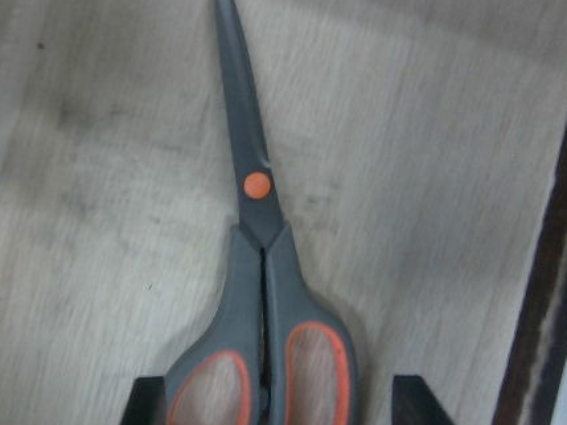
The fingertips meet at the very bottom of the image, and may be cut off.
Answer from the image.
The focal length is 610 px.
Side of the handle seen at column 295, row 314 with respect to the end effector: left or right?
right
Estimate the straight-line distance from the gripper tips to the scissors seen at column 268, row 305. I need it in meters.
~0.072 meters
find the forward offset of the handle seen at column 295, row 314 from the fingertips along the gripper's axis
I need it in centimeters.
~7.2 centimeters
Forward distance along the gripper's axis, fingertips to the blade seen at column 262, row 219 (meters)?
~0.076 meters
